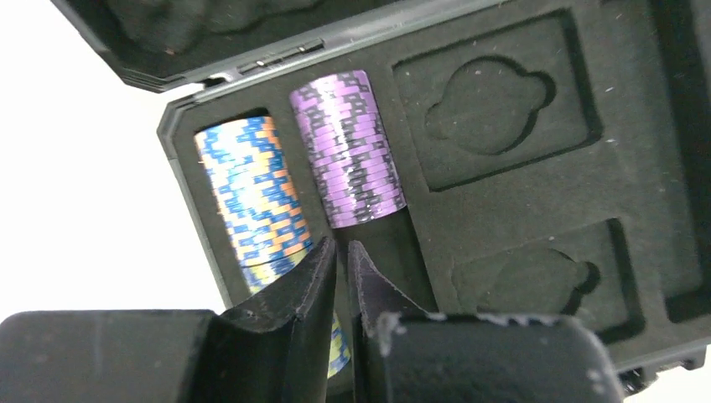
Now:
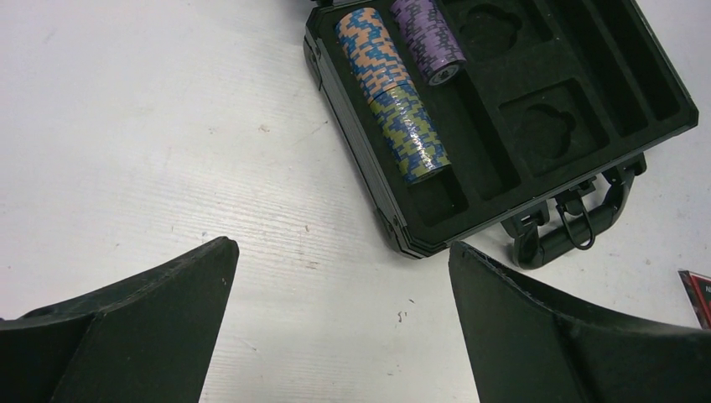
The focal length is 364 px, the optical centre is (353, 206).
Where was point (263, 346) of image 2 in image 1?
out of view
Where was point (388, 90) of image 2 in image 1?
[250, 267]
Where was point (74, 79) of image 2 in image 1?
out of view
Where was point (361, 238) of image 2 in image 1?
hidden
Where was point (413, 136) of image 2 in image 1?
hidden
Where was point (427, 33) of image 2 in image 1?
[331, 164]
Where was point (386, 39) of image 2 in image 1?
[260, 178]
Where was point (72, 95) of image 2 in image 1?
out of view
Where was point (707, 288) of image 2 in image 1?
out of view
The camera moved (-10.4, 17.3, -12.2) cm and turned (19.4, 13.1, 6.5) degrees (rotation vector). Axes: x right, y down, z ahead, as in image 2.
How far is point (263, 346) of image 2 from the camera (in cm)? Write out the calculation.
Same point in image 1: out of view, so can't triangulate
Depth ~ 27.0 cm
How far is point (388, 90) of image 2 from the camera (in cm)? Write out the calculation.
Same point in image 1: (250, 267)
Lens distortion: small
Corrected for the turn = (250, 267) rotated by (-19.4, -13.1, -6.5) degrees = (147, 443)
Disparity in y = 443 - 90 = 353 px
Pixels from centre = 443 - 206 = 237 px
Depth = (focal length * move down - pixels from centre * move ahead) / disparity = (364 * 17.3 - 237 * (-12.2)) / 353 = (6297.2 - (-2891.4)) / 353 = 9188.6 / 353 = 26.0 cm
